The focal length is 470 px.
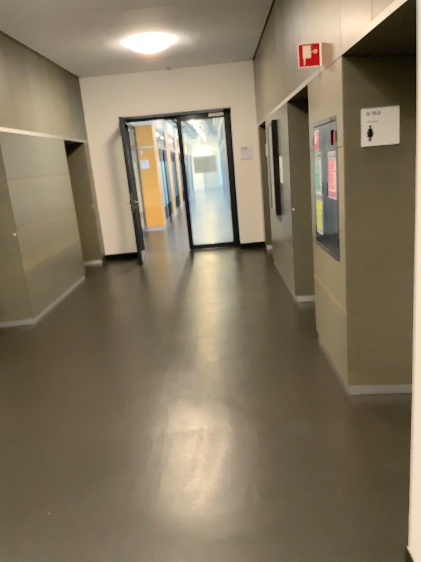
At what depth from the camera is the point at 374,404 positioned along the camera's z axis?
300 cm

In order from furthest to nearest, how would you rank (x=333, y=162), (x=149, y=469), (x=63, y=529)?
(x=333, y=162) → (x=149, y=469) → (x=63, y=529)

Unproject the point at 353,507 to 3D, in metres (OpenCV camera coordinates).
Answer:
(0.65, 1.05, 2.14)

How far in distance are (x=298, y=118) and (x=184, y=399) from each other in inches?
117

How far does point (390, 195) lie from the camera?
2801mm

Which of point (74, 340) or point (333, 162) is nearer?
point (333, 162)

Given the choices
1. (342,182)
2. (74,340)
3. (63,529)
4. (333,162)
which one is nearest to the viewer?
(63,529)

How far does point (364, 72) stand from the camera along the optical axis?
8.75 ft

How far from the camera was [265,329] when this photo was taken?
14.6 ft

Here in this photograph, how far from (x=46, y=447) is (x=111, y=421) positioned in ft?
1.39

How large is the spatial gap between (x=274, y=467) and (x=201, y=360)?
150 cm

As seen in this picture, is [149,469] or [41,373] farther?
[41,373]

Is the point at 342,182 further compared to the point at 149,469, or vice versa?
the point at 342,182

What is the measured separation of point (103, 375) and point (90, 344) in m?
0.75

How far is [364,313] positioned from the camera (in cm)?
299

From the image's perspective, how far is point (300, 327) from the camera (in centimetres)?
445

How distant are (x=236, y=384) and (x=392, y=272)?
1.33m

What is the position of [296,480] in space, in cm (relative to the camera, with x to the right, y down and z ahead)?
(43, 102, 235)

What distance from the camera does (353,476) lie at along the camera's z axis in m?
2.34

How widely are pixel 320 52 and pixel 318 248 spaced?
1384 millimetres

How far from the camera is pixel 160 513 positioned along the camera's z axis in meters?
2.21

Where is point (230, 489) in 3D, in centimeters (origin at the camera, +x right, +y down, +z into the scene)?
(10, 105, 233)

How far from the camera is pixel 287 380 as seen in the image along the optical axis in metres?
3.41
